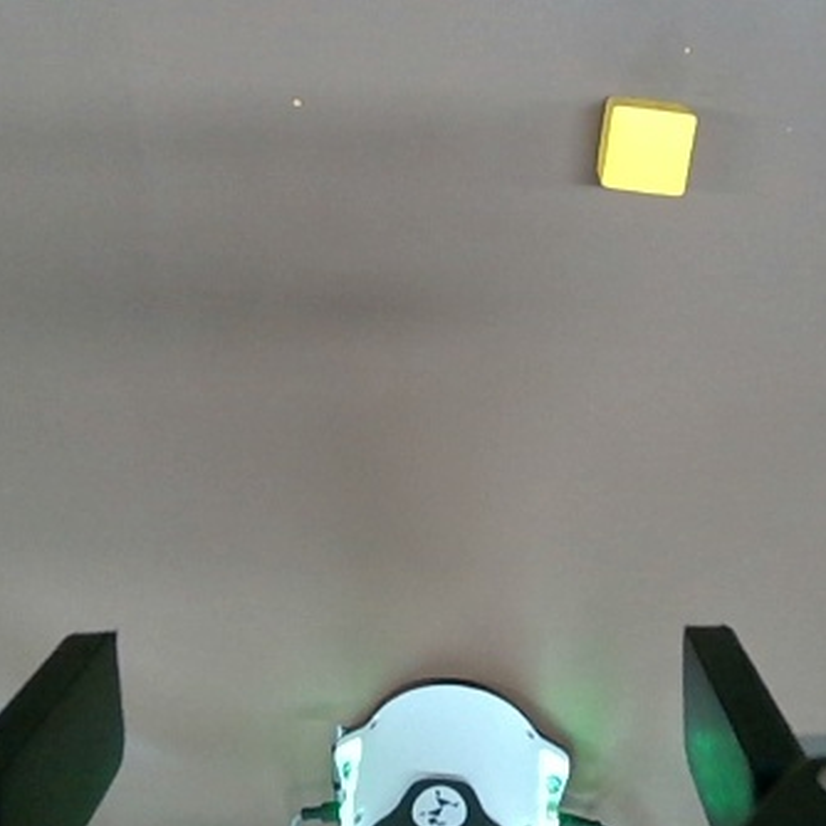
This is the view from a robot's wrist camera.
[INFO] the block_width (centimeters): 5.5
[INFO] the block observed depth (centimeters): 56.5
